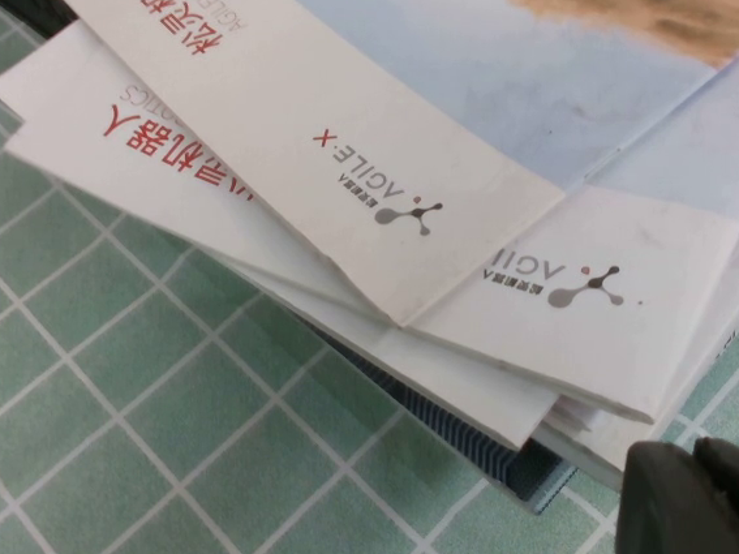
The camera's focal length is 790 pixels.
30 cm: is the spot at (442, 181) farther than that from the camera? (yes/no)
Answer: No.
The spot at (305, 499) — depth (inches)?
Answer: 11.6 in.
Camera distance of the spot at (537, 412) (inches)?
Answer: 6.9 in.
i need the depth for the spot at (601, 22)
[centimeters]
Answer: 23.7 cm.
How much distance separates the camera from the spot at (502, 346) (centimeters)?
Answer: 18.2 cm.
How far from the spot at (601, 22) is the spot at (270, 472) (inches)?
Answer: 7.7 in.
